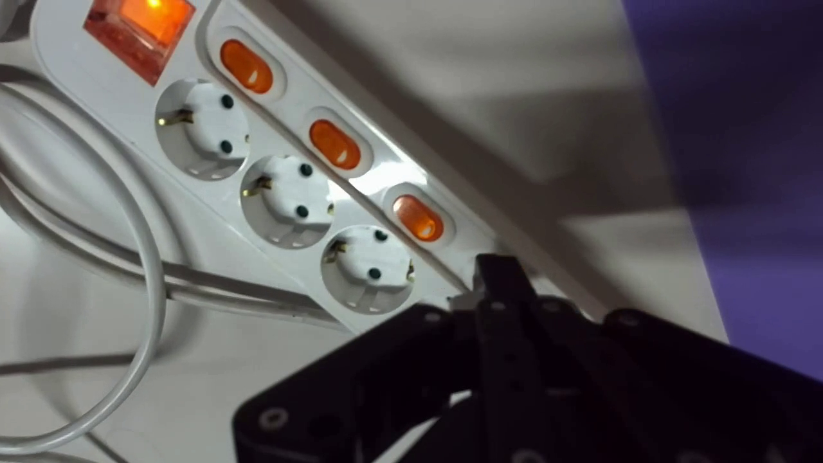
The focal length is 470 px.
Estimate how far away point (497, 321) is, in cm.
12.0
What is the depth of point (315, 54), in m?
0.183
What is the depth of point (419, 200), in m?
0.180
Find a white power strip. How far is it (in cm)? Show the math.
Pixel: (316, 217)
Opposite edges: (219, 217), (341, 71)
Apparent size = √((341 - 219)² + (217 - 71)²) = 190 px
Real size ≈ 7.7 cm
Depth = focal length · real size / apparent size = 470 · 7.7 / 190 = 19.0 cm
